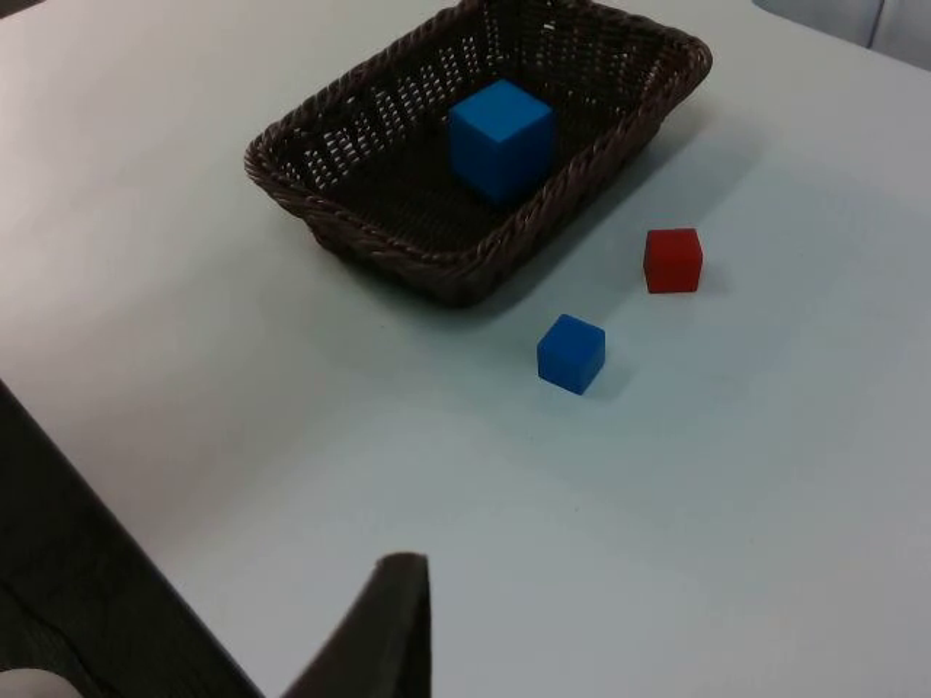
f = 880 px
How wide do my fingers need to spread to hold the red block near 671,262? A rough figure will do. 4cm
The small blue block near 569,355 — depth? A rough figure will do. 49cm
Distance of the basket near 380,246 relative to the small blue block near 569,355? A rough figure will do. 12cm
